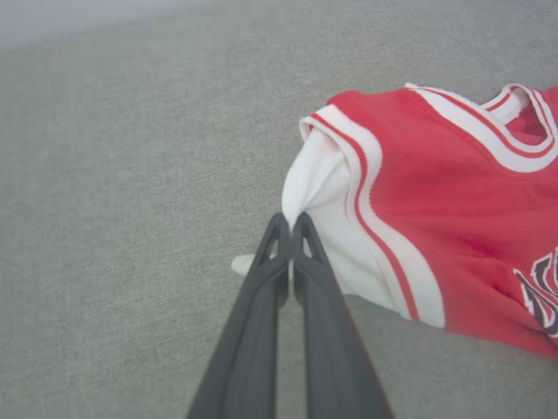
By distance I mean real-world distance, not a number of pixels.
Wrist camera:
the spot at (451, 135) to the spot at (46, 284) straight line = 27.1 centimeters
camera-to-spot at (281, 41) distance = 26.7 centimeters
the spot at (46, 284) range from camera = 19.1 centimeters
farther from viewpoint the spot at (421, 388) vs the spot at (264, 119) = The spot at (264, 119)
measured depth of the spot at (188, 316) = 18.0 centimeters
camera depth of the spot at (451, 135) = 15.9 centimeters
